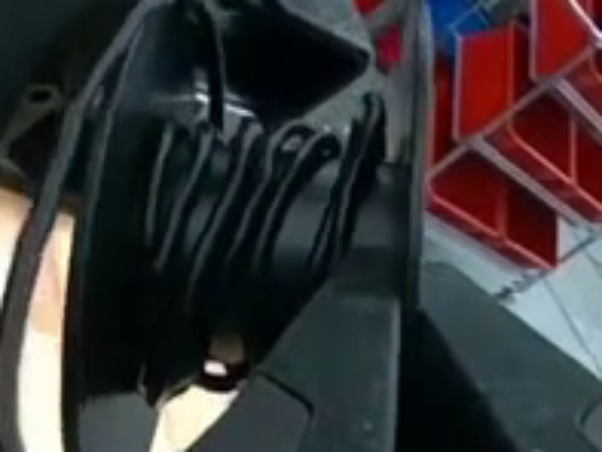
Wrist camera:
What is the depth value of the coil at pixel 227,169? Answer in a sentence.

From the lens, the coil at pixel 227,169 is about 12.4 cm away.

Camera distance of the spot at pixel 511,32? Answer in a sentence.

The depth of the spot at pixel 511,32 is 332.4 cm.

Need depth of the spot at pixel 163,151 from the camera. Answer in a sentence.

Seen from the camera, the spot at pixel 163,151 lies at a depth of 12.6 cm.

Nearer to camera: the spot at pixel 135,206, or the spot at pixel 374,441? Answer in a sentence.

Out of the spot at pixel 135,206 and the spot at pixel 374,441, closest to the camera is the spot at pixel 374,441.

If I'm looking through this camera, how far away is the spot at pixel 362,62? Answer in a sentence.

Along the camera's viewing axis, the spot at pixel 362,62 is 15.6 cm out.

